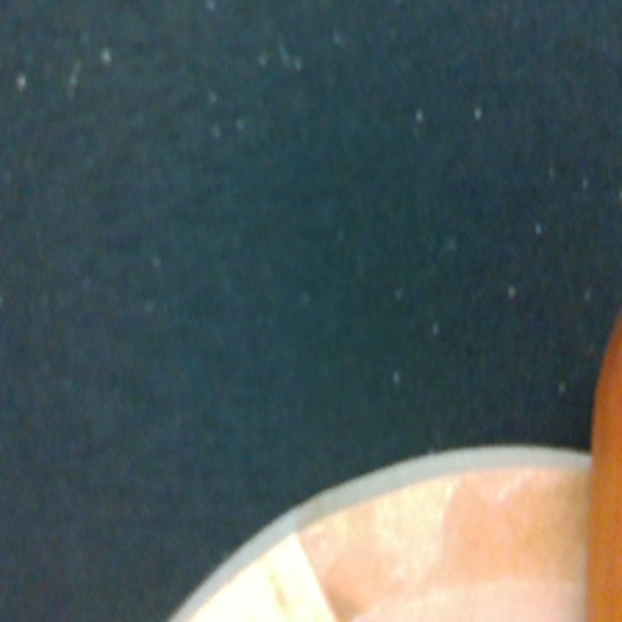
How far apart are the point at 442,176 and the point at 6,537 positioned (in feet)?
0.191

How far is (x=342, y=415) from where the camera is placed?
0.081 m

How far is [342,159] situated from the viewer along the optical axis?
0.080 meters

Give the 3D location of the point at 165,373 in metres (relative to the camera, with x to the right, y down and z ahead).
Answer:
(-0.018, 0.005, 0.080)

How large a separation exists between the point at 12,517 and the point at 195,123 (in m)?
0.037

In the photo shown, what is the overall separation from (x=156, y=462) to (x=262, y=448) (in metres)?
0.012

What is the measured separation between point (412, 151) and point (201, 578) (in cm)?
4.2

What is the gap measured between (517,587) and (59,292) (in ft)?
0.182

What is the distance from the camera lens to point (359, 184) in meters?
0.080

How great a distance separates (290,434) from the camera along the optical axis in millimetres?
81

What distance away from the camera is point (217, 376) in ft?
0.263

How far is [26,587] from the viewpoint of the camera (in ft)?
0.264

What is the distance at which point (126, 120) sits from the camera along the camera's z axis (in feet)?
0.260

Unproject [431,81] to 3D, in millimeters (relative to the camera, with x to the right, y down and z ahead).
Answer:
(13, -18, 80)

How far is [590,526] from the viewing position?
2.74 inches

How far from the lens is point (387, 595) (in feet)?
0.236

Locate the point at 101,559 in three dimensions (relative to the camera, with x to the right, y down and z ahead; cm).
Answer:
(-2.6, 1.9, 8.1)
